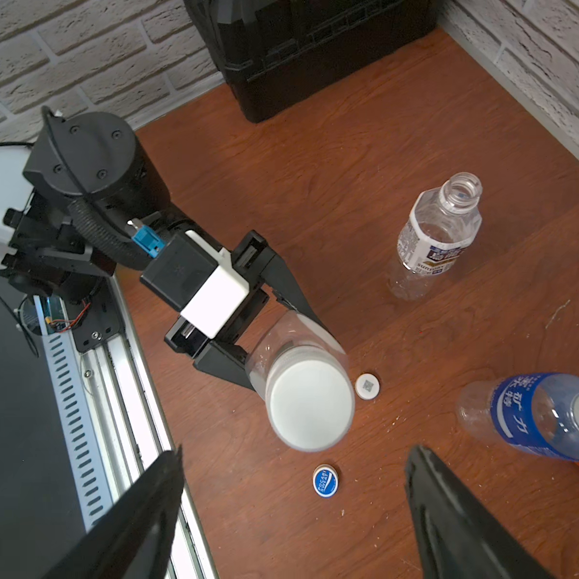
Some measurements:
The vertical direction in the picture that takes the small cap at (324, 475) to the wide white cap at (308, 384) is up.
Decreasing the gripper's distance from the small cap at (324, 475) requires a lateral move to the right.
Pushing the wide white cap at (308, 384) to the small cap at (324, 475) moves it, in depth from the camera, farther
